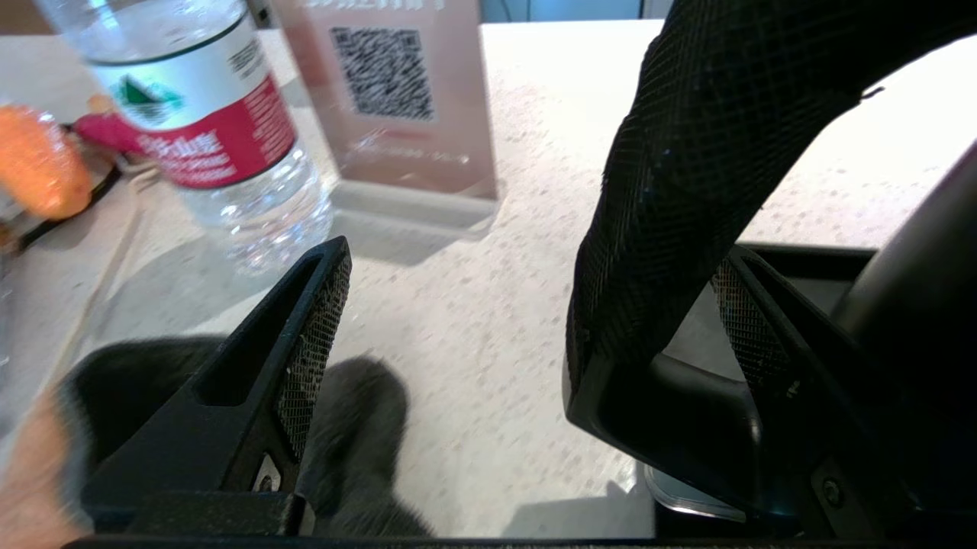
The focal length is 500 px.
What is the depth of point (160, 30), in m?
0.172
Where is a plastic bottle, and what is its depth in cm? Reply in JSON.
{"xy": [171, 52], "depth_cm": 17.5}
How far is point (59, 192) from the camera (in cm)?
28.8
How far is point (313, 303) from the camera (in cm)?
10.1
